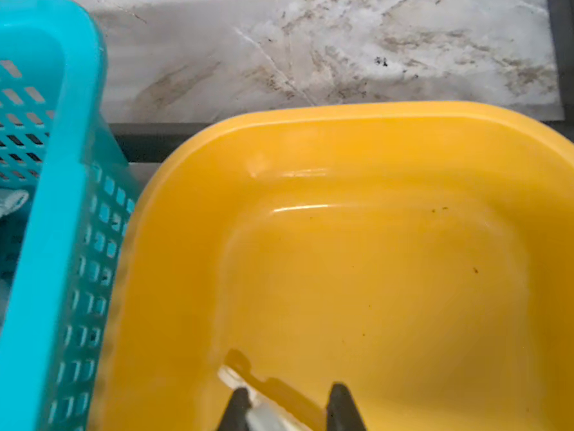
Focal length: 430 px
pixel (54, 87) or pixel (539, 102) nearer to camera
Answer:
Pixel (54, 87).
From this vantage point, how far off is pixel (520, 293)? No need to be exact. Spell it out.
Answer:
Eighteen centimetres.
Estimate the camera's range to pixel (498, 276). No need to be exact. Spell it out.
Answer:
Eighteen centimetres.
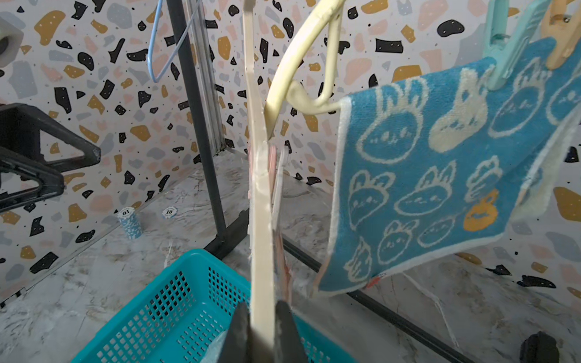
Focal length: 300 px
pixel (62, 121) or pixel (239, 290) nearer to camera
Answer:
Pixel (239, 290).
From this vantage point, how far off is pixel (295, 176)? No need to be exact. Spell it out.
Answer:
Ninety-one centimetres.
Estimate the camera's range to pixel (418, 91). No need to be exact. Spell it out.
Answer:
Twenty centimetres.
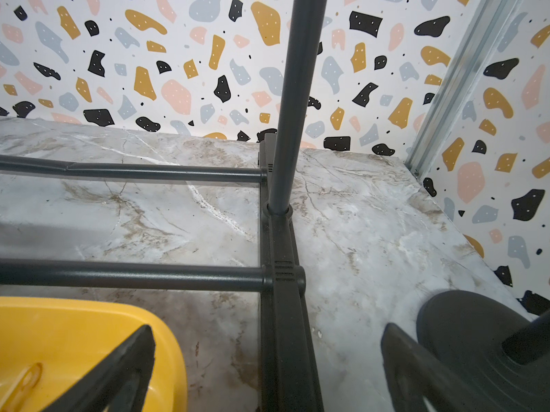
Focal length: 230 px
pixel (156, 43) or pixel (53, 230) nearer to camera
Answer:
Pixel (53, 230).
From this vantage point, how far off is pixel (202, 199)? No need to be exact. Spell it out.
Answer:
Thirty centimetres.
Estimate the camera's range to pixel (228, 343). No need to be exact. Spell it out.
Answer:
Eighteen centimetres.
